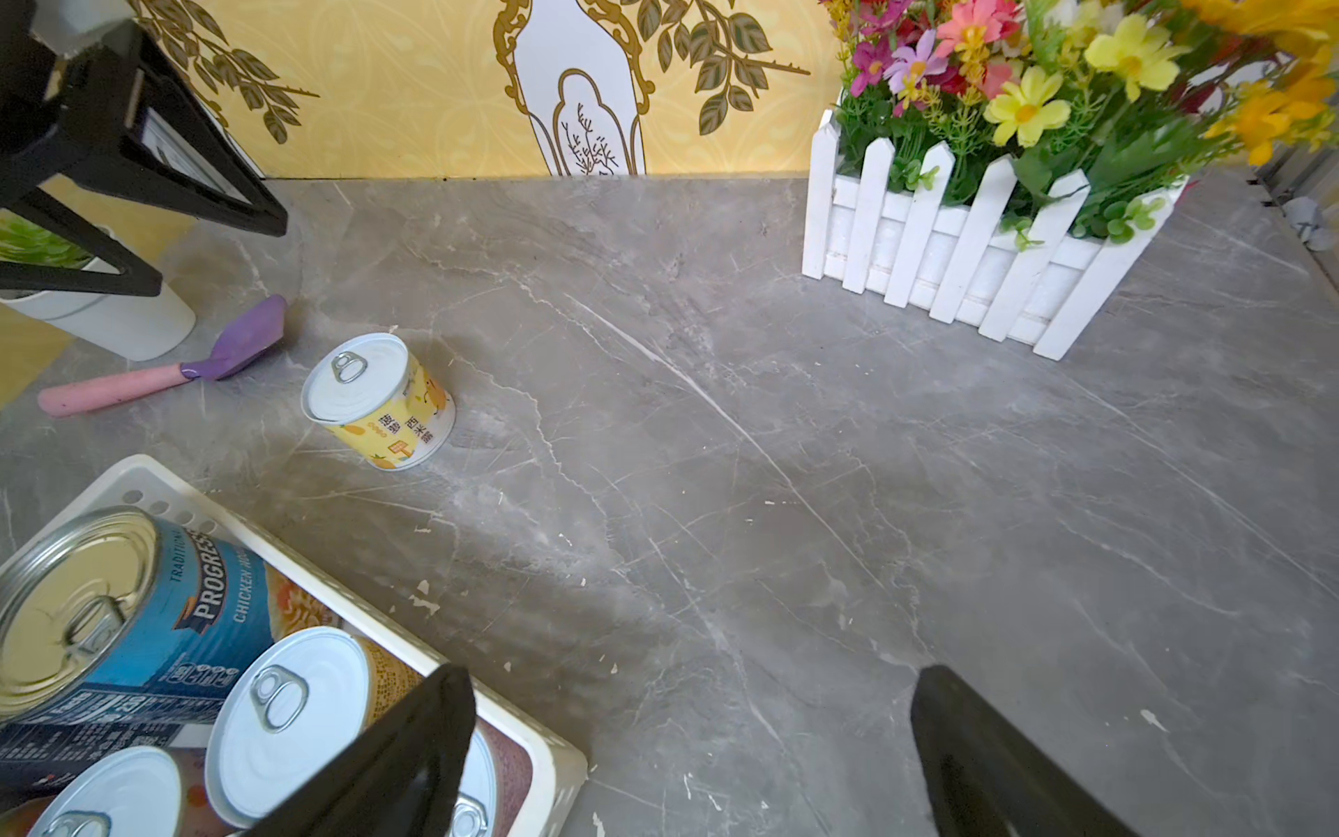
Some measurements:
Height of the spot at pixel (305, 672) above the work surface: 2.5 inches
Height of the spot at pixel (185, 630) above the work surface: 3.6 inches
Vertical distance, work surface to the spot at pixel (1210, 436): 0.0 inches
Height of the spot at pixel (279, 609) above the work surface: 2.0 inches
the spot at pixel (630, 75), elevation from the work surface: 3.2 inches
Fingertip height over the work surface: 7.4 inches
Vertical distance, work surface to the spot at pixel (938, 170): 4.4 inches
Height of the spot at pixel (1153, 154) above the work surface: 5.7 inches
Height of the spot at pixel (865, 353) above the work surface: 0.0 inches
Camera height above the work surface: 11.6 inches
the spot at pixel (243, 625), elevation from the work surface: 2.6 inches
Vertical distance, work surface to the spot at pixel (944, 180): 4.2 inches
